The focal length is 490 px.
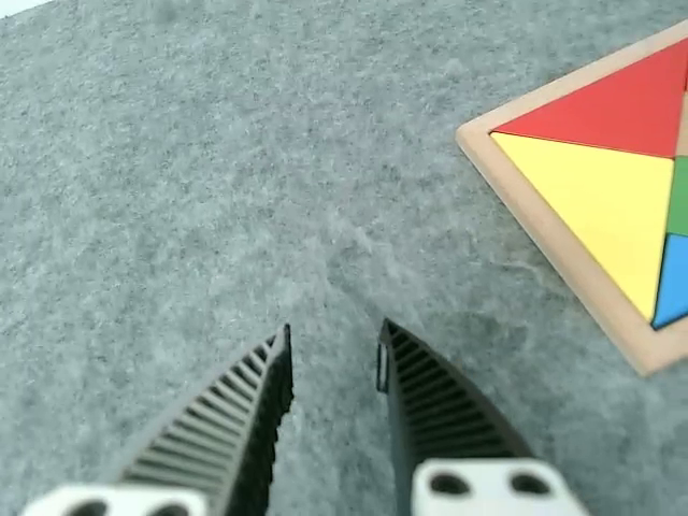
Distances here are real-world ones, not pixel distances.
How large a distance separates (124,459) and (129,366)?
0.112 meters

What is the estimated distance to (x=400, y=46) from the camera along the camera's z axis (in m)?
0.227

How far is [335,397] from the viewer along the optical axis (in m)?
0.166

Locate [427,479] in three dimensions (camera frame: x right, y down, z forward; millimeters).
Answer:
(14, 33, 72)

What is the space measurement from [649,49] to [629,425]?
5.86 inches

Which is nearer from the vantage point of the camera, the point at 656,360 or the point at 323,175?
the point at 656,360

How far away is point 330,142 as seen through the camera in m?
0.211

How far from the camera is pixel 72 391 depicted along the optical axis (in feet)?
0.595

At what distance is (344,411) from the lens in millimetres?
164

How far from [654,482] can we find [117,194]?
0.729ft

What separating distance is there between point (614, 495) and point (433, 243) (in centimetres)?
9.5

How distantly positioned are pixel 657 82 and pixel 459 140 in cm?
8.0

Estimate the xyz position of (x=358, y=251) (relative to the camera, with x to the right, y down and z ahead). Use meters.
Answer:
(0.010, 0.000, 0.185)

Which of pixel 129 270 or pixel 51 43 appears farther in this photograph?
pixel 51 43

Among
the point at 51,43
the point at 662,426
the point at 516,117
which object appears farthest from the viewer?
the point at 51,43

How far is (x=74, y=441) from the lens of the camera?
0.174 m

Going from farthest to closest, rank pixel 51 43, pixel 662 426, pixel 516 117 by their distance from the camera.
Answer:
pixel 51 43 > pixel 516 117 > pixel 662 426

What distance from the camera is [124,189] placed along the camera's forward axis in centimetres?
21.6

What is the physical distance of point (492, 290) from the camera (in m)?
0.174

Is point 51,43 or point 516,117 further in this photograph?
point 51,43

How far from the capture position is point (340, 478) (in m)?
0.156

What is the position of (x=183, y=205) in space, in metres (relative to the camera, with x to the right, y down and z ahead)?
(-0.064, -0.020, 0.208)

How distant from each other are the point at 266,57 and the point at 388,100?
0.066 meters
